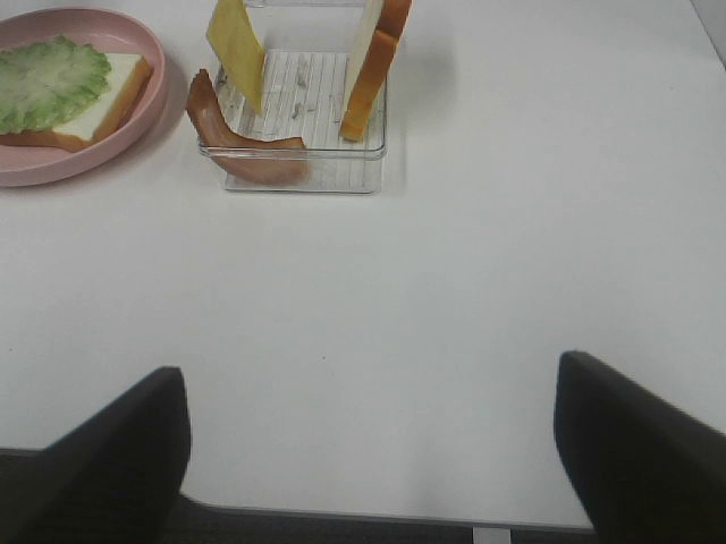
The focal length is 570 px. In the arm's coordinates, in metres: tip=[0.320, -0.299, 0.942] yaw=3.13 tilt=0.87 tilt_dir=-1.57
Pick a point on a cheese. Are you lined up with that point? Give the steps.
Cheese: at (236, 47)
Spot straight below the gripper: (359, 500)
Error right in the picture ≈ -0.098 m
Error up in the picture ≈ 0.338 m
Picture right, in the arm's axes = (cos(yaw), sin(yaw)) = (cos(3.13), sin(3.13)) = (-1.000, 0.012)
Picture up, in the arm's axes = (-sin(yaw), cos(yaw)) = (-0.012, -1.000)
Move = error right · picture right + error up · picture up = -0.098 · (-1.000, 0.012) + 0.338 · (-0.012, -1.000) = (0.094, -0.339) m
Goal = tip + move = (0.320, -0.299) + (0.094, -0.339) = (0.414, -0.638) m
Distance to move = √(0.094² + (-0.339)²) = 0.352 m
Lined up (within 0.02 m)? 0.352 ≥ 0.02, so no
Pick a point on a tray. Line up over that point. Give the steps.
Tray: at (302, 184)
Spot straight below the gripper: (359, 500)
Error right in the picture ≈ -0.042 m
Error up in the picture ≈ 0.221 m
Picture right, in the arm's axes = (cos(yaw), sin(yaw)) = (cos(3.13), sin(3.13)) = (-1.000, 0.012)
Picture up, in the arm's axes = (-sin(yaw), cos(yaw)) = (-0.012, -1.000)
Move = error right · picture right + error up · picture up = -0.042 · (-1.000, 0.012) + 0.221 · (-0.012, -1.000) = (0.039, -0.222) m
Goal = tip + move = (0.320, -0.299) + (0.039, -0.222) = (0.359, -0.521) m
Distance to move = √(0.039² + (-0.222)²) = 0.225 m
Lined up already (within 0.02 m)? 0.225 ≥ 0.02, so no
